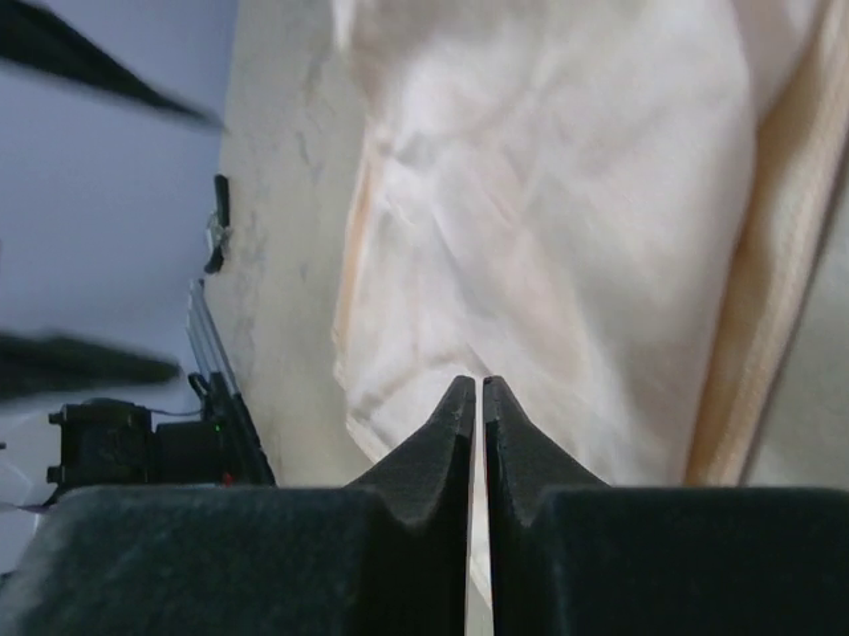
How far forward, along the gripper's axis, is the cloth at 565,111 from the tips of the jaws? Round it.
10 centimeters in the pointing direction.
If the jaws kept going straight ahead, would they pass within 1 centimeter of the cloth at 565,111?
no
